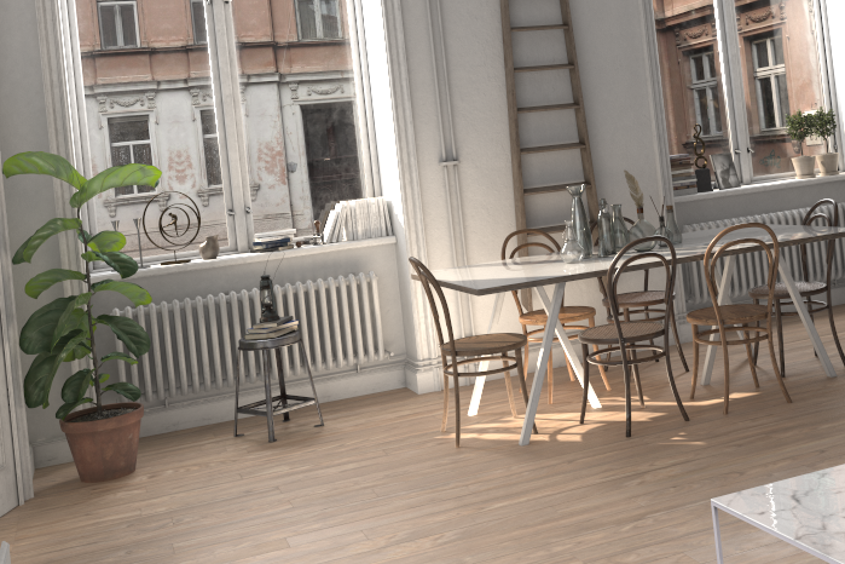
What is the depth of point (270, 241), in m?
6.482
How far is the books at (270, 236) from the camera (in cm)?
648.3
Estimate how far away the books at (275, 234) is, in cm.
651.0
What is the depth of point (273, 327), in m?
5.918
